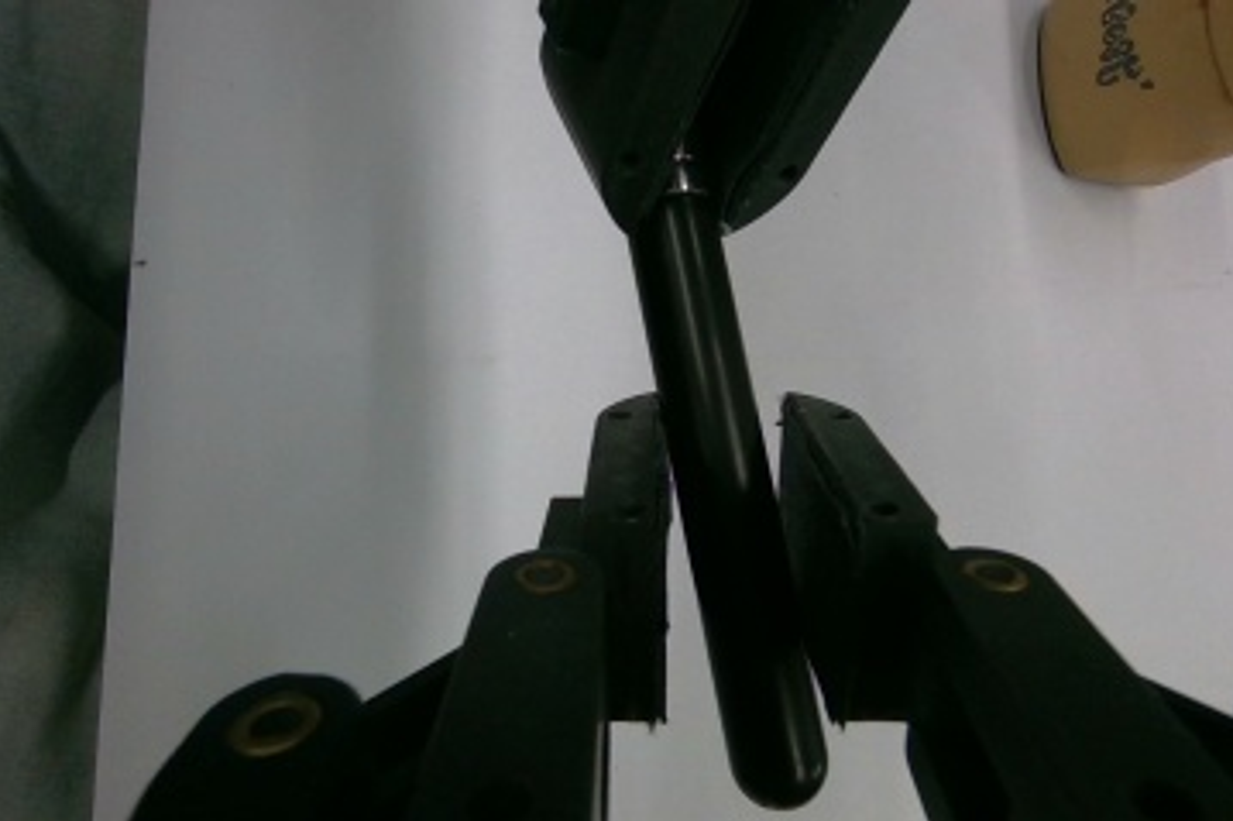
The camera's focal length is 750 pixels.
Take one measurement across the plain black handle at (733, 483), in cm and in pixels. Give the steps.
Real size ≈ 1.0 cm
Edge pixels: (679, 494), (770, 476)
Size in pixels = √((770 − 679)² + (494 − 476)²) = 93 px
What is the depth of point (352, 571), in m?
0.16
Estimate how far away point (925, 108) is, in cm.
25.4
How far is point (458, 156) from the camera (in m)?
0.18
